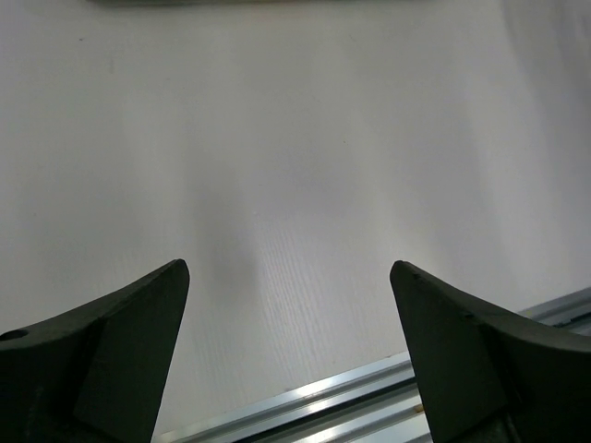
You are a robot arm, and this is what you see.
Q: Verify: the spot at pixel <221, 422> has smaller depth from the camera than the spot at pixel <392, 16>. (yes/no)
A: yes
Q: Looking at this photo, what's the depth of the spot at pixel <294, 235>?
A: 333 millimetres
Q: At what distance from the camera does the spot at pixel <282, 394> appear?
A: 321 millimetres
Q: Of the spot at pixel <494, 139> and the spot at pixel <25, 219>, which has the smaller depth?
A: the spot at pixel <25, 219>
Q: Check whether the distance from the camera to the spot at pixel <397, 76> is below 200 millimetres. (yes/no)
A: no
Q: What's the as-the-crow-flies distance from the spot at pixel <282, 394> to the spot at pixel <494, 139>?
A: 345 millimetres
